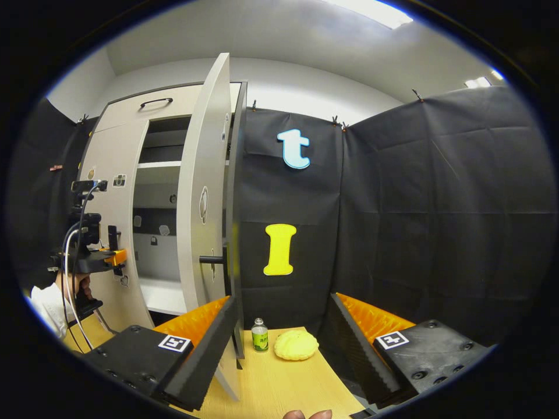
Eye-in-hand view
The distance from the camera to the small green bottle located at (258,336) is 55.5 cm.
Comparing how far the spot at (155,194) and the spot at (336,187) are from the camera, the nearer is the spot at (155,194).
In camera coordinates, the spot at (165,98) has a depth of 38.3 cm.
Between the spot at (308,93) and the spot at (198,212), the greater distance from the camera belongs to the spot at (308,93).
